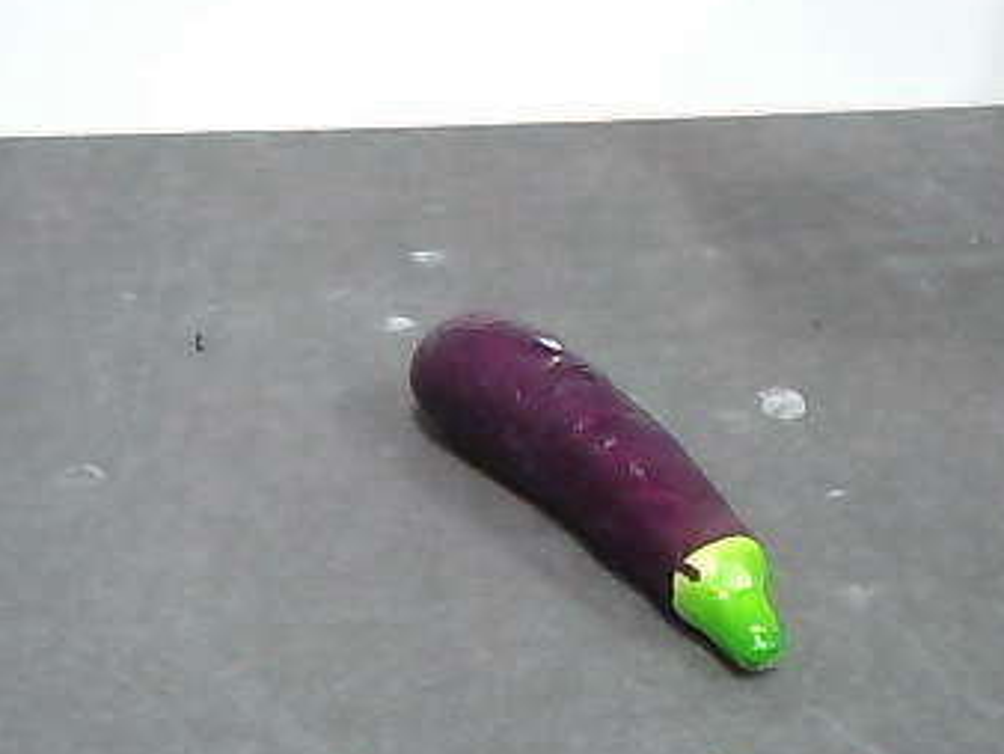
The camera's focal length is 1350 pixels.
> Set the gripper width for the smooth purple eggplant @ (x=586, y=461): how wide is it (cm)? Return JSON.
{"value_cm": 3.9}
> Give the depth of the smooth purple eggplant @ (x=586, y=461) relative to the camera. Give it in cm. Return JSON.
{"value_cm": 36.8}
